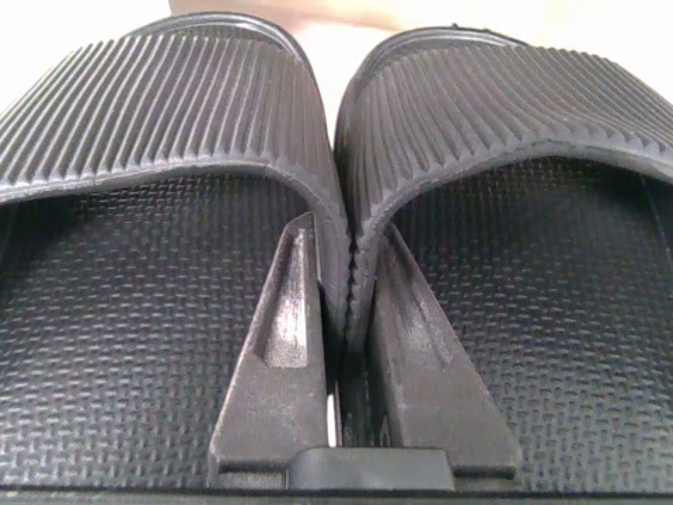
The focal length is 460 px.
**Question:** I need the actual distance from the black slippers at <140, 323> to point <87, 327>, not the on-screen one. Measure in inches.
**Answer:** About 0.6 in.

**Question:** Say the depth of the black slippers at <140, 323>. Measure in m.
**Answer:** About 0.127 m.

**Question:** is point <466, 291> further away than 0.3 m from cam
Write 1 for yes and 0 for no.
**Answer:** 0

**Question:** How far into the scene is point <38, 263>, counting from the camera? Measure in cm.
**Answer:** About 12.7 cm.

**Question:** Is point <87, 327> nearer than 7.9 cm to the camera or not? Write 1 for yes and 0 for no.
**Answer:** 0

